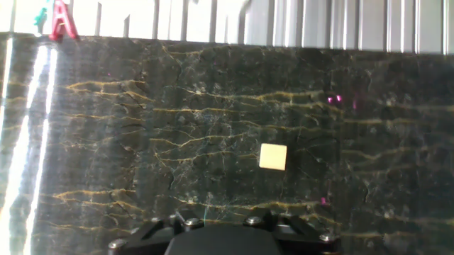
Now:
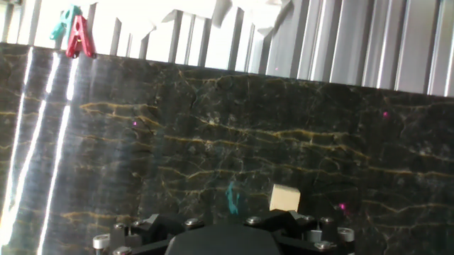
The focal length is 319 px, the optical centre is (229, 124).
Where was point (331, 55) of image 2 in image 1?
[301, 23]
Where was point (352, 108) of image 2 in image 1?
[324, 68]
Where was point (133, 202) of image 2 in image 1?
[127, 175]
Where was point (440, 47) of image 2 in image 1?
[394, 10]
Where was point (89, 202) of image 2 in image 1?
[82, 180]
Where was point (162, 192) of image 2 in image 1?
[155, 163]
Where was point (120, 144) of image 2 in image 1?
[111, 120]
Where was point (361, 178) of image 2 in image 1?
[338, 131]
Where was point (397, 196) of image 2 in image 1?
[371, 144]
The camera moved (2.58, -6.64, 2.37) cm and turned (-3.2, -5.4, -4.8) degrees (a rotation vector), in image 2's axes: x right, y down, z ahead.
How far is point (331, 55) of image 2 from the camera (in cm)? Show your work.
Same point in image 1: (301, 23)
Lens distortion: small
Corrected for the turn = (301, 23) rotated by (3.2, 5.4, 4.8) degrees = (345, 8)
Shift in y = 8 - 55 = -47 px
Pixels from centre = 8 - 124 = -116 px
Depth = (focal length · move down - pixels from centre · move ahead) / shift = (319 · (-6.64) - (-116) · 2.37) / (-47) = (-2118.16 - (-274.92)) / (-47) = -1843.24 / (-47) = 39.2 cm
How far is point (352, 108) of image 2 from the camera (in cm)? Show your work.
Same point in image 1: (324, 68)
Lens distortion: small
Corrected for the turn = (324, 68) rotated by (3.2, 5.4, 4.8) degrees = (364, 57)
Shift in y = 57 - 108 = -51 px
Pixels from centre = 57 - 124 = -67 px
Depth = (focal length · move down - pixels from centre · move ahead) / shift = (319 · (-6.64) - (-67) · 2.37) / (-51) = (-2118.16 - (-158.79)) / (-51) = -1959.37 / (-51) = 38.4 cm
